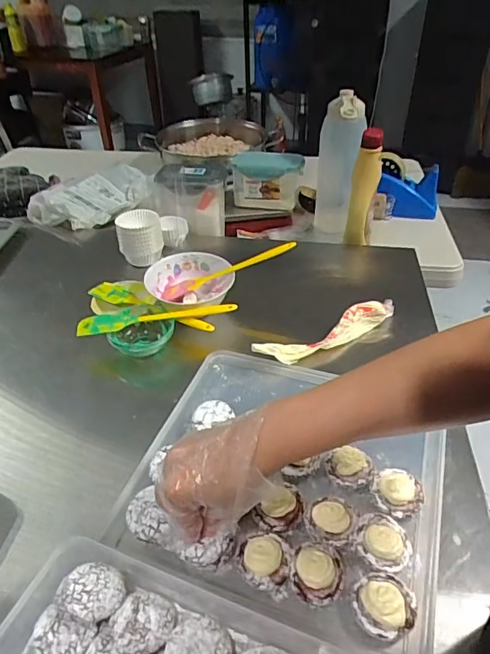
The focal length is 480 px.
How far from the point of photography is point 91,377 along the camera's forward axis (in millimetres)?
625

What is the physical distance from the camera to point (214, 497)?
36.0cm

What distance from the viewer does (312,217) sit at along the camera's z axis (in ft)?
3.483

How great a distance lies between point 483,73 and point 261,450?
2653 mm

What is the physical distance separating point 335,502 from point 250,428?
150mm

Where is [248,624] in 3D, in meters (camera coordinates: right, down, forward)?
(0.003, 0.235, 0.376)

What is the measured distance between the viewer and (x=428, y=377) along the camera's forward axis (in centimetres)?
33.8

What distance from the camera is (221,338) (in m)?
0.734

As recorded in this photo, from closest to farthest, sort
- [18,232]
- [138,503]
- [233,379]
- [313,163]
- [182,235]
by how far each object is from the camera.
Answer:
[138,503] → [233,379] → [182,235] → [18,232] → [313,163]

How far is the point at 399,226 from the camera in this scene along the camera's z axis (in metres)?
1.031

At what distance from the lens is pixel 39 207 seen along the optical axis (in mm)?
964

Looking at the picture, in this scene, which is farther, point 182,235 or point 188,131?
point 188,131

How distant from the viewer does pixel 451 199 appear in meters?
2.654

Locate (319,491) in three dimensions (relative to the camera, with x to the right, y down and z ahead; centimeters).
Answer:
(7.5, 16.6, 47.8)

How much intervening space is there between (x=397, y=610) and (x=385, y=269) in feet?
2.136

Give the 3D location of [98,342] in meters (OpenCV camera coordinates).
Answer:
(-0.199, 0.021, 0.647)

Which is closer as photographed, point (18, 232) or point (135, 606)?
point (135, 606)

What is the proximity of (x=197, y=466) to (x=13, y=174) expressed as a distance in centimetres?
103.0

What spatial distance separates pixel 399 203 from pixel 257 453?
817mm

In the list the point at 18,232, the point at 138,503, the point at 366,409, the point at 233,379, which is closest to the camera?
the point at 366,409

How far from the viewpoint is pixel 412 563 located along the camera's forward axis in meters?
0.415

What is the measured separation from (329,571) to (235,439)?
5.64 inches

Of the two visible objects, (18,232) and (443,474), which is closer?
(443,474)
